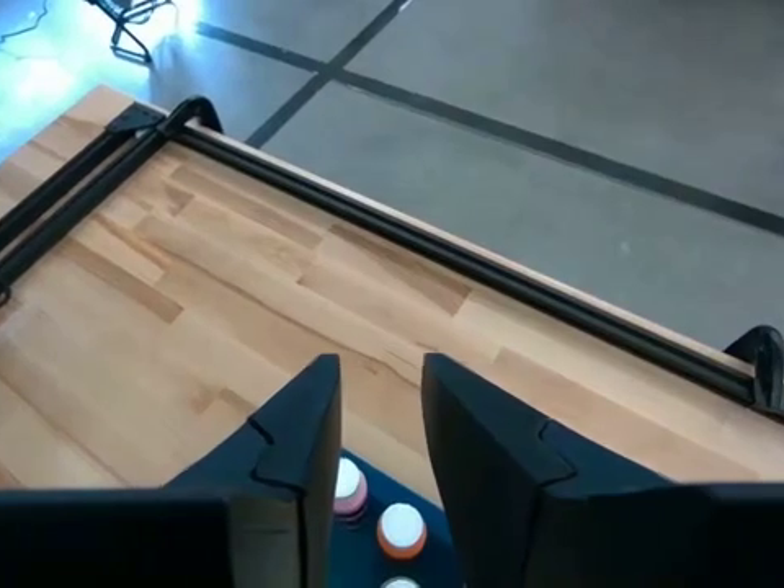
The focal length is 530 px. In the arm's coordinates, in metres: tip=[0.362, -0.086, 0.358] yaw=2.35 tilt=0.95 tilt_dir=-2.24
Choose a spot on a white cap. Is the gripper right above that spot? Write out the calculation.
White cap: pixel (400, 523)
Going straight down, the gripper lands at: (432, 565)
Error right in the picture ≈ -0.017 m
Error up in the picture ≈ 0.018 m
Picture right, in the arm's axes = (cos(yaw), sin(yaw)) = (cos(2.35), sin(2.35)) = (-0.703, 0.711)
Picture up, in the arm's axes = (-sin(yaw), cos(yaw)) = (-0.711, -0.703)
Move = error right * picture right + error up * picture up = -0.017 * (-0.703, 0.711) + 0.018 * (-0.711, -0.703) = (-0.001, -0.025) m
New position = tip + move = (0.362, -0.086) + (-0.001, -0.025) = (0.361, -0.111) m
Distance to move = sqrt((-0.001)^2 + (-0.025)^2) = 0.025 m
Lined up (within 0.02 m)? 0.025 >= 0.02, so no
